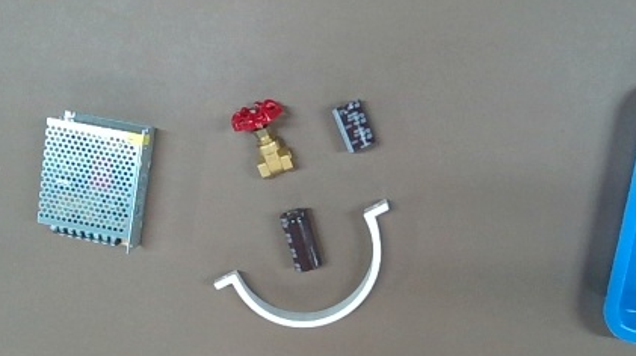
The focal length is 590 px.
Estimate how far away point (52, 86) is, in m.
0.613
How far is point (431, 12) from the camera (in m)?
0.578
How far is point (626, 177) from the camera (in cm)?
59.5
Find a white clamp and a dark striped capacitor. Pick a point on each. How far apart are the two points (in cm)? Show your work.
White clamp: at (301, 320), depth ≈ 62.4 cm
Dark striped capacitor: at (296, 222), depth ≈ 59.9 cm
Offset in the image plane ≈ 10.5 cm
Depth offset = 62.4 − 59.9 = 2.5 cm
Total distance = √(offset in the image plane² + depth offset²) = √(10.5² + 2.5²) = 10.8 cm
